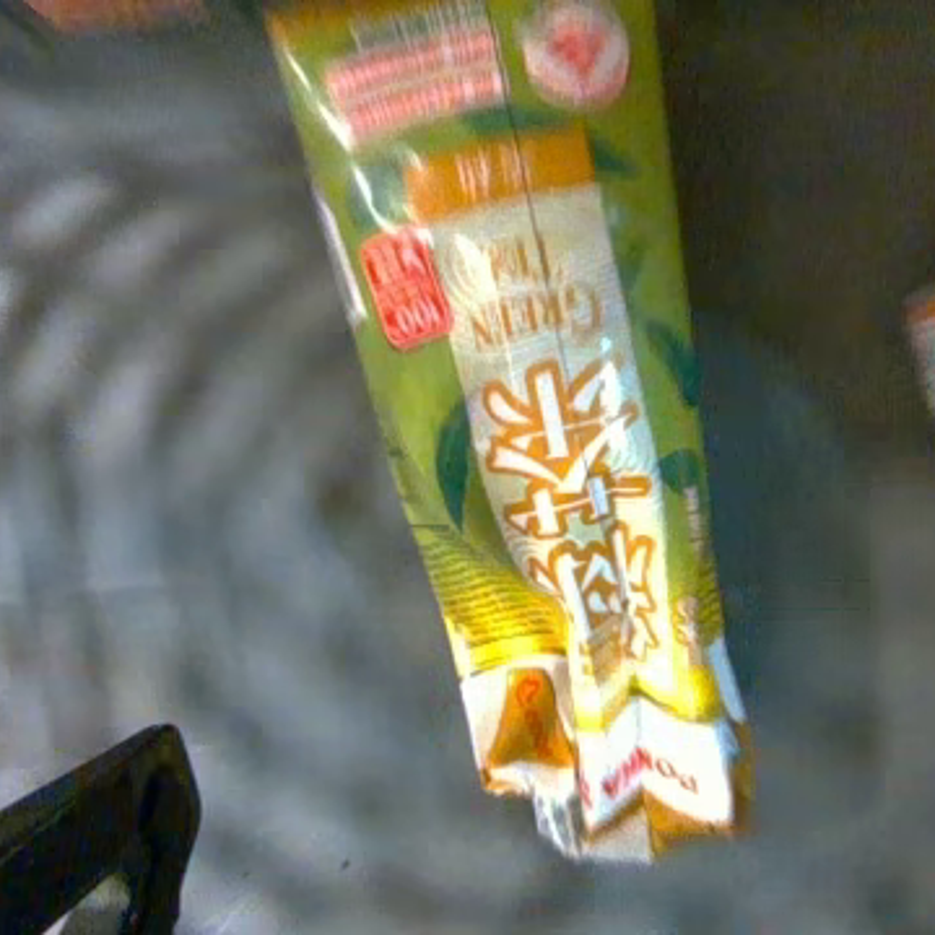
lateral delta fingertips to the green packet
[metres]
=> left by 0.015 m
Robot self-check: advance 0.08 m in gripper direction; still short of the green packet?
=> nope
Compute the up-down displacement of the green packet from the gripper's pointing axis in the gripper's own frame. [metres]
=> up by 0.066 m
